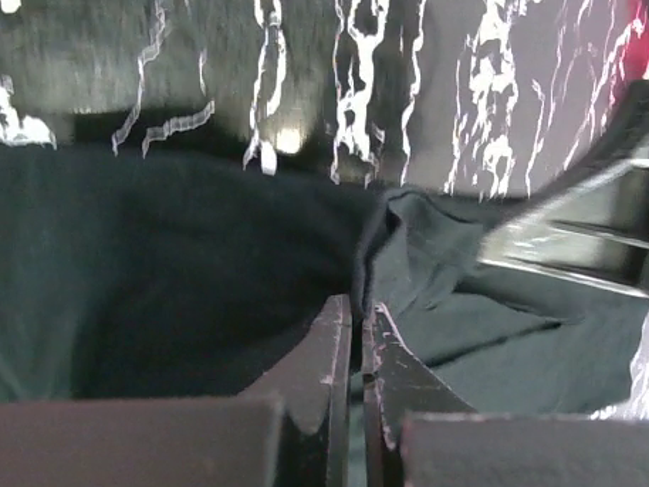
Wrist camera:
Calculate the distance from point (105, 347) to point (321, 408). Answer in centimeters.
19.3 cm
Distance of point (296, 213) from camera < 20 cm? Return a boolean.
false
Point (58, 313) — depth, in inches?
8.9 in
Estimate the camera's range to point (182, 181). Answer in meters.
0.248 m
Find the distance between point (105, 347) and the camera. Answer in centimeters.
24.3 cm
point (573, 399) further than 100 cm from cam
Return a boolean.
false
